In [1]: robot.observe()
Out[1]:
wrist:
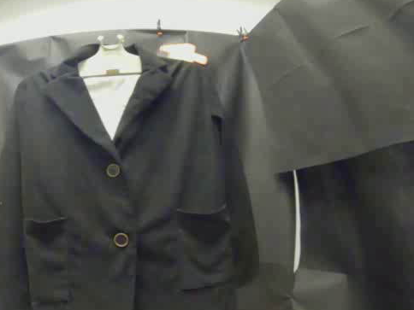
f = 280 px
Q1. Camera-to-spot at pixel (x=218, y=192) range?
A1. approx. 19.5in

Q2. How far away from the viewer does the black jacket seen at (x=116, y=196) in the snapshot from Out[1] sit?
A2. approx. 16.7in

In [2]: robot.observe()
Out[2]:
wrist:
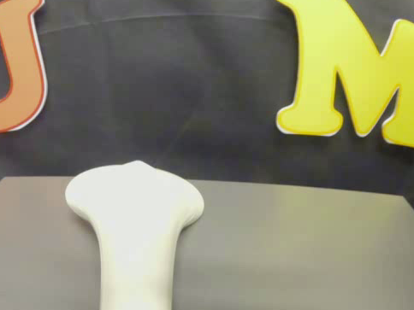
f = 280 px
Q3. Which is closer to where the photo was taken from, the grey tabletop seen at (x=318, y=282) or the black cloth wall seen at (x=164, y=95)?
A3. the grey tabletop

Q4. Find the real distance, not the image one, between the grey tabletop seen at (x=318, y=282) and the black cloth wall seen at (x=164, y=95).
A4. approx. 12.5in

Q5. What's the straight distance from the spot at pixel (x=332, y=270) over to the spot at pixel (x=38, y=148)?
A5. approx. 16.9in

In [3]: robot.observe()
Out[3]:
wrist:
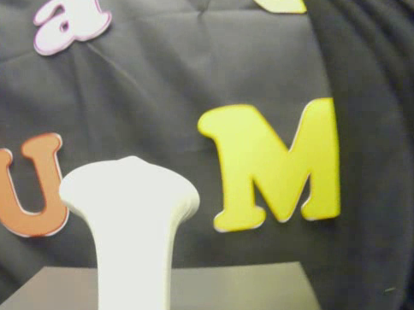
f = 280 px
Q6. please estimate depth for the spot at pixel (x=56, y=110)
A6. approx. 21.9in

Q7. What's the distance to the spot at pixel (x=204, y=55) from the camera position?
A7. approx. 22.1in

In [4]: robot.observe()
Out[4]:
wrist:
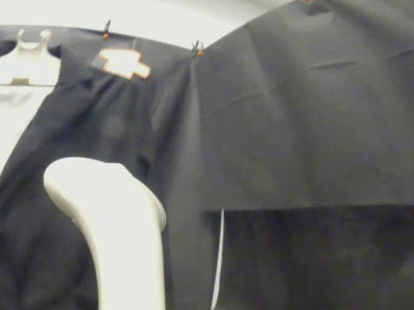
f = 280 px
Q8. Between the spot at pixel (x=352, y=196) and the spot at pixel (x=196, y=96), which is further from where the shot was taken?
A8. the spot at pixel (x=196, y=96)

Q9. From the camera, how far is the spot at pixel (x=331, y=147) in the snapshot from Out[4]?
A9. approx. 22.6in

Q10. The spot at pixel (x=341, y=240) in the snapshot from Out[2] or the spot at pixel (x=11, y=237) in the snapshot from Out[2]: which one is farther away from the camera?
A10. the spot at pixel (x=341, y=240) in the snapshot from Out[2]

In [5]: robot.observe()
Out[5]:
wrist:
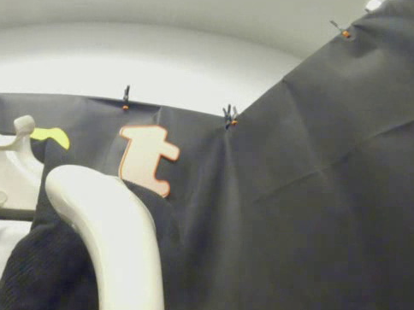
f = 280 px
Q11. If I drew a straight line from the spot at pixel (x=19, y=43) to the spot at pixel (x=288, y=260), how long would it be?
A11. approx. 74.6in

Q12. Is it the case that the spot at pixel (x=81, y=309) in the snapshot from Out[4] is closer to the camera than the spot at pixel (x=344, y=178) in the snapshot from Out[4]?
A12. yes

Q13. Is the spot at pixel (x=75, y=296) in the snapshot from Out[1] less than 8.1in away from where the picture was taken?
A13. no

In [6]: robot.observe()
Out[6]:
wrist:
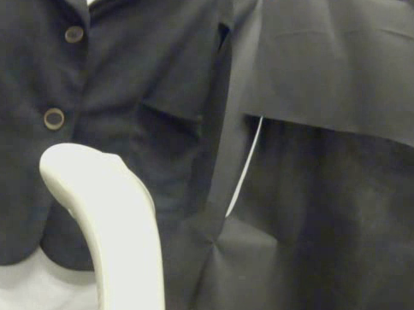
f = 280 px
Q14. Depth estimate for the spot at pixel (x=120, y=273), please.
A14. approx. 3.9in

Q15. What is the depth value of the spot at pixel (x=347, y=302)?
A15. approx. 21.7in

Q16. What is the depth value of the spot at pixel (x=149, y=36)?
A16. approx. 13.3in

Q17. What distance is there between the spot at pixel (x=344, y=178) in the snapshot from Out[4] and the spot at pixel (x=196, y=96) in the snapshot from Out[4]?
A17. approx. 25.8in

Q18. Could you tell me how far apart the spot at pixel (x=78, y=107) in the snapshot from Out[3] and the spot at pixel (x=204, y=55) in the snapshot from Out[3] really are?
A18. approx. 12.0in

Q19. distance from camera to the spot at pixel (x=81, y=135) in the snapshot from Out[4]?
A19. approx. 12.9in

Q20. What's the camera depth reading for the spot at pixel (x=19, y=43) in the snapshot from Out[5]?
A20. approx. 52.0in

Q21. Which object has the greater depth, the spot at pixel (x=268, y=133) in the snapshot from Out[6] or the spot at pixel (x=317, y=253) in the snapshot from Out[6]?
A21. the spot at pixel (x=268, y=133) in the snapshot from Out[6]

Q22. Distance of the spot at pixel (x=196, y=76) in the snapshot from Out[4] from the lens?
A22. approx. 41.3in

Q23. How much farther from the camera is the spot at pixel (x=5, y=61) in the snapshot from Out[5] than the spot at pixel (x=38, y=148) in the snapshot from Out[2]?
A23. 33.3in

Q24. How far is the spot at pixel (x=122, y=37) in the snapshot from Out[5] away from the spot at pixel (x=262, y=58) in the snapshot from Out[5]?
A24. approx. 39.0in

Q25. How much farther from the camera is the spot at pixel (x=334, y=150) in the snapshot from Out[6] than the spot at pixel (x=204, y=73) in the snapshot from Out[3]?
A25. 5.8in

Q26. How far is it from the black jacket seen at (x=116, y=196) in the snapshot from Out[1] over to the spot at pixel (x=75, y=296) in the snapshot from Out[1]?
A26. approx. 7.9in

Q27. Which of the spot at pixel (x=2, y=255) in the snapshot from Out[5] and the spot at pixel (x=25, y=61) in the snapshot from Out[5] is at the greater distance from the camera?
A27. the spot at pixel (x=25, y=61) in the snapshot from Out[5]

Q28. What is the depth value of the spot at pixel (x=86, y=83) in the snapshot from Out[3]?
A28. approx. 21.8in

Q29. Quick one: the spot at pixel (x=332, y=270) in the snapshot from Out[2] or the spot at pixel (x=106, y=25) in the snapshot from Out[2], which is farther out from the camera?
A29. the spot at pixel (x=106, y=25) in the snapshot from Out[2]

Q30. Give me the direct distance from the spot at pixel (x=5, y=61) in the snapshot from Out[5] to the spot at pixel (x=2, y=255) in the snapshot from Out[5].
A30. approx. 64.4in

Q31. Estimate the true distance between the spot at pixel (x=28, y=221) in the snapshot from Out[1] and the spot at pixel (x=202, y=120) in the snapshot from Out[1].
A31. approx. 15.0in

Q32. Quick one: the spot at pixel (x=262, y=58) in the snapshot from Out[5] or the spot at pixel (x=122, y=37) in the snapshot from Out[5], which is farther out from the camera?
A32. the spot at pixel (x=262, y=58) in the snapshot from Out[5]

